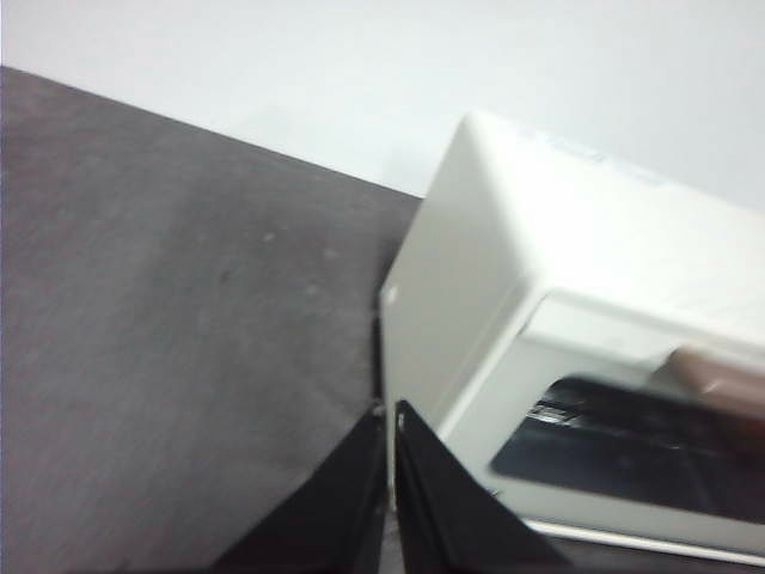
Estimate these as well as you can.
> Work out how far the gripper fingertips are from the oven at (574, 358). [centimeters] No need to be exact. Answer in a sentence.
The straight-line distance between the gripper tips and the oven at (574, 358) is 16 cm.
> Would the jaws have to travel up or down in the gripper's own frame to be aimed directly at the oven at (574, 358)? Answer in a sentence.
In the end effector's frame, pointing straight at the oven at (574, 358) requires the gripper to move down.
